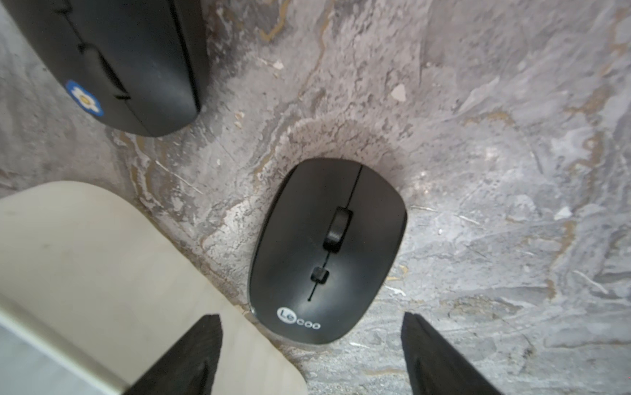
From the viewpoint of this photo, the flower-sticker mouse @ (104, 49) is 7 cm away.
Measured in 3D, the distance from the point at (250, 126) to the flower-sticker mouse @ (104, 49) is 5 cm.
Between the point at (271, 381) and the point at (269, 255), the lens is nearest to the point at (269, 255).
